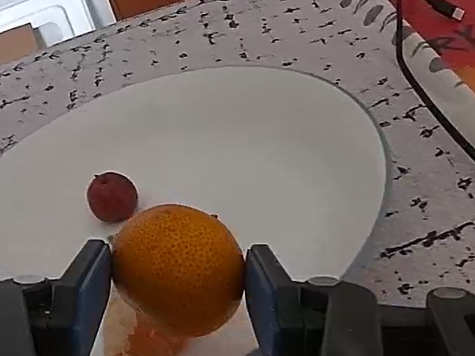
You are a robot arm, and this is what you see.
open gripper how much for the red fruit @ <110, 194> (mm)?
Roughly 25 mm
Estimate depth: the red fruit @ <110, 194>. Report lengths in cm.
Roughly 27.6 cm
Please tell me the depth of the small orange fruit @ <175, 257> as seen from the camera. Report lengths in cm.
Roughly 12.2 cm
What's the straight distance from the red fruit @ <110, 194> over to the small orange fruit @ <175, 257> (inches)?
Roughly 6.2 in
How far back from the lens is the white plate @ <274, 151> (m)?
Roughly 0.270 m
